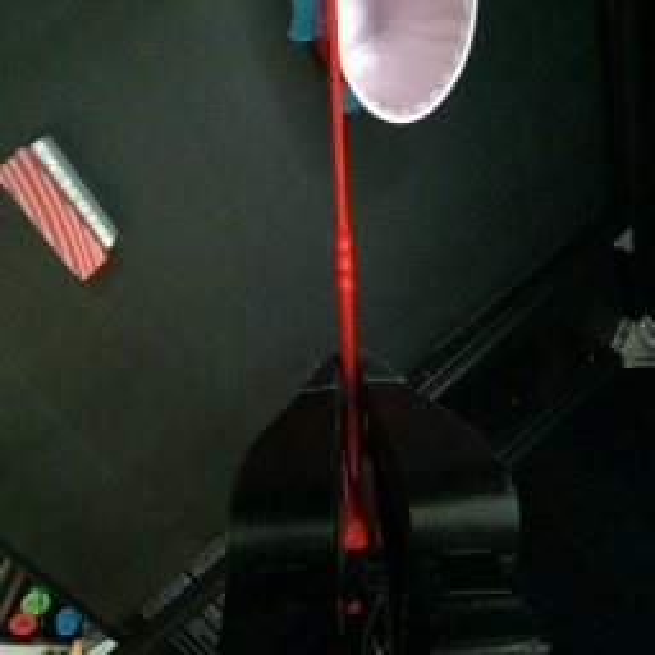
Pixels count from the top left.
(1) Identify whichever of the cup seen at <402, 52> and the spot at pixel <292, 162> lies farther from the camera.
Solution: spot at pixel <292, 162>
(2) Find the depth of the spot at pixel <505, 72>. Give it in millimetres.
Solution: 399
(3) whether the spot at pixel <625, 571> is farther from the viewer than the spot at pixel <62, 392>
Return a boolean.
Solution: true
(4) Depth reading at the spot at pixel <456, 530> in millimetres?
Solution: 71
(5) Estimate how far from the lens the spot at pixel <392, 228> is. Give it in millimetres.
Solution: 412
